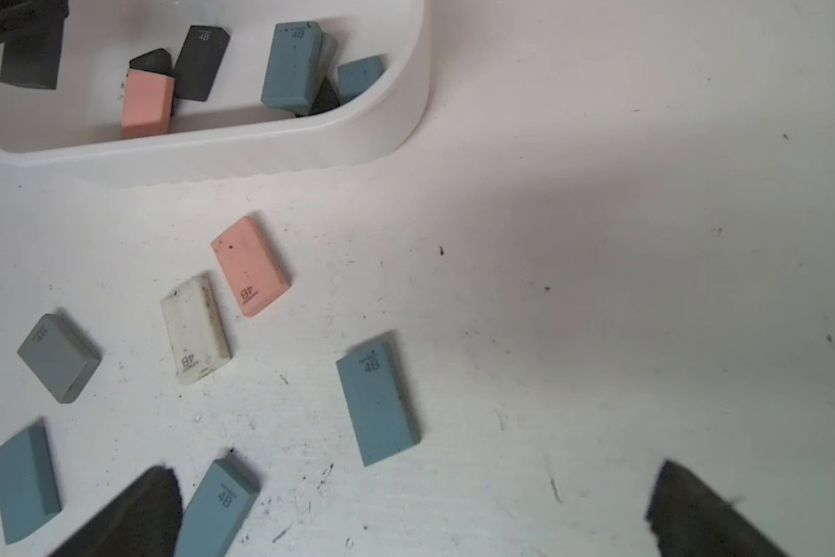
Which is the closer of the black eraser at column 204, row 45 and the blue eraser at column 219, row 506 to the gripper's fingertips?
blue eraser
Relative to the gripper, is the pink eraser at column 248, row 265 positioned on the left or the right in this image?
left
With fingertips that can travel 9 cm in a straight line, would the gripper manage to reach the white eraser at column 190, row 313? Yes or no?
No
